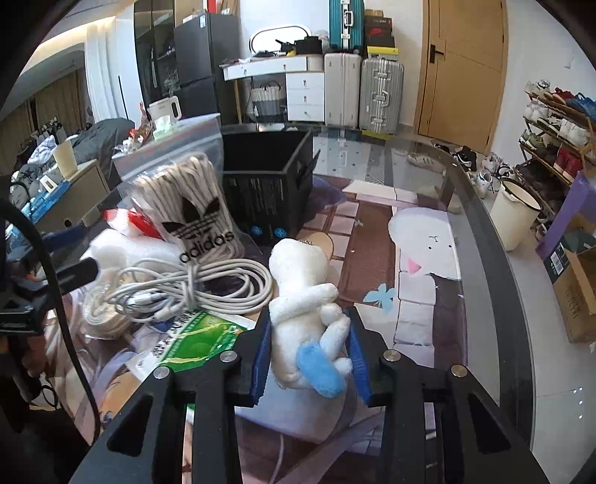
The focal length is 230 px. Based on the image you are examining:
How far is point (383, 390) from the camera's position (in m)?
0.063

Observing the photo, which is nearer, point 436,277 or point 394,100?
point 436,277

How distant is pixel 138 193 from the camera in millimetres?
126

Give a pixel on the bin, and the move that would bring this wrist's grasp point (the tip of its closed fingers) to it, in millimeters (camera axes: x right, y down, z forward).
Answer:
(261, 194), offset (-37, -84, 36)

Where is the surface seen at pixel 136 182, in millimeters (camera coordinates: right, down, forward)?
(-121, -52, 119)

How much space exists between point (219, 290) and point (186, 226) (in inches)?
2.21

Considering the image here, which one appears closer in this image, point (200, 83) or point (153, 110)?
point (153, 110)

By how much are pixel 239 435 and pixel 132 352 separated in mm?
106

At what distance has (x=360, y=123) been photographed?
1.692m

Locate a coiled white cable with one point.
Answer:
(194, 290)

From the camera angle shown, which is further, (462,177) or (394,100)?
(394,100)

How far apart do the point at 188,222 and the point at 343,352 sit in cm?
13.1

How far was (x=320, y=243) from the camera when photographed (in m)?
0.208

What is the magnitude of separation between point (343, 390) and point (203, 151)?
16.2cm

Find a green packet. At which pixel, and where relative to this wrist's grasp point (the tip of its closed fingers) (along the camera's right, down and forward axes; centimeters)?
(194, 335), offset (-7.7, 1.5, 0.2)

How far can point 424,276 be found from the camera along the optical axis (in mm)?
181

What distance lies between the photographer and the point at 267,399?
117mm

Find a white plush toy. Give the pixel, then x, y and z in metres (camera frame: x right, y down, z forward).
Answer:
[306,298], at (-0.002, 0.019, 0.106)

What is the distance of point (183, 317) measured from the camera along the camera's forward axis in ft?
0.458

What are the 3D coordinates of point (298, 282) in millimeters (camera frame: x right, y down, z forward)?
(-6, 13, 123)

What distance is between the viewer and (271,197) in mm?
166
